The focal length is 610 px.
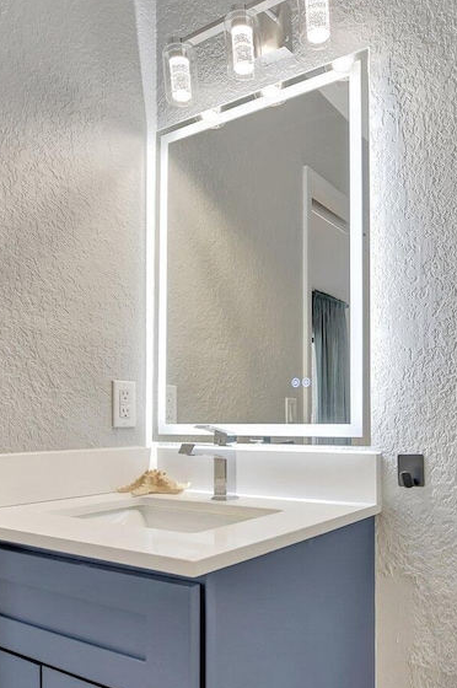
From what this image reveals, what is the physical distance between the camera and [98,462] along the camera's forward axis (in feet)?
4.97

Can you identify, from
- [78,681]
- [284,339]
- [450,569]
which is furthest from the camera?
[284,339]

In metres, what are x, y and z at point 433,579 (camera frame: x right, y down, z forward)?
(0.41, 0.47, 1.15)

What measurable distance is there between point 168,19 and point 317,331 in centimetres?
105

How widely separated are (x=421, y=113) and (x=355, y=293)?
15.5 inches

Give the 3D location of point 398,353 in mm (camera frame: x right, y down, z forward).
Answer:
(359, 21, 1248)

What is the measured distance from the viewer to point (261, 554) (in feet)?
2.97

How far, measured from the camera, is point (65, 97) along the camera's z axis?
1.55 m

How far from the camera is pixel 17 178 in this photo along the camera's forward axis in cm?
142

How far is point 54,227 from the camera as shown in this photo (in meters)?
1.49

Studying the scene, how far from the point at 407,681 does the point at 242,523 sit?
1.66 feet

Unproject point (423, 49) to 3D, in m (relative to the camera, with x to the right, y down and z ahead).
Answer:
(0.41, -0.61, 1.27)

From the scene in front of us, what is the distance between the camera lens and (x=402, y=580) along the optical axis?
3.90 feet

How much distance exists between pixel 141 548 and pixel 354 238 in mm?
802

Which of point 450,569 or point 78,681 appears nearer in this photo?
point 78,681

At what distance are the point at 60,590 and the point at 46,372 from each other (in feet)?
1.89

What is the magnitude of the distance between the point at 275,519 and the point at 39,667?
0.46 m

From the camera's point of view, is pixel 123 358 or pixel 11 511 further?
pixel 123 358

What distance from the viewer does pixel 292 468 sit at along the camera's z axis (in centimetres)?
135

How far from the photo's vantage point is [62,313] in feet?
4.88

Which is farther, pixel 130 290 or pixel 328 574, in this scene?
pixel 130 290

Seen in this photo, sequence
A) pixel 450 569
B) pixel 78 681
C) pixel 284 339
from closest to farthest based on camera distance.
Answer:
pixel 78 681
pixel 450 569
pixel 284 339

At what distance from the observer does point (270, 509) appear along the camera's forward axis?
4.03ft
